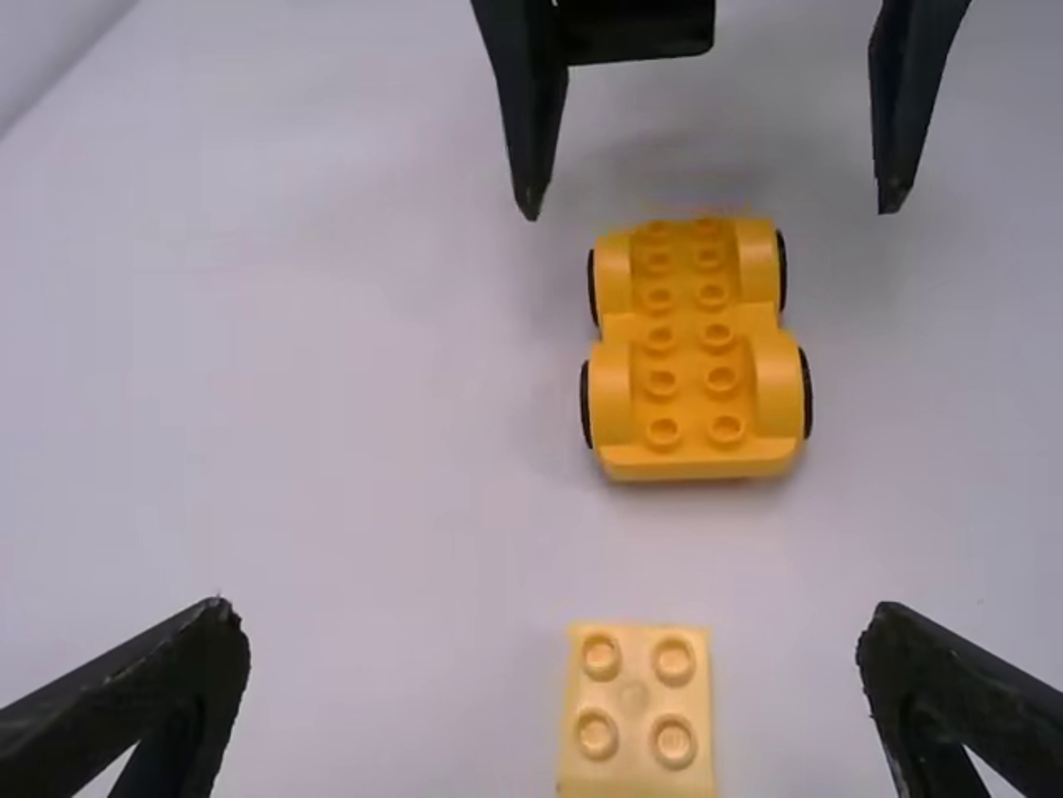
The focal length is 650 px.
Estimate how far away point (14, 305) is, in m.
0.309
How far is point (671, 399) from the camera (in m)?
0.177
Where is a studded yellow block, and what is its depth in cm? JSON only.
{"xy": [636, 732], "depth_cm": 13.4}
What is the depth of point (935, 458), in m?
0.175
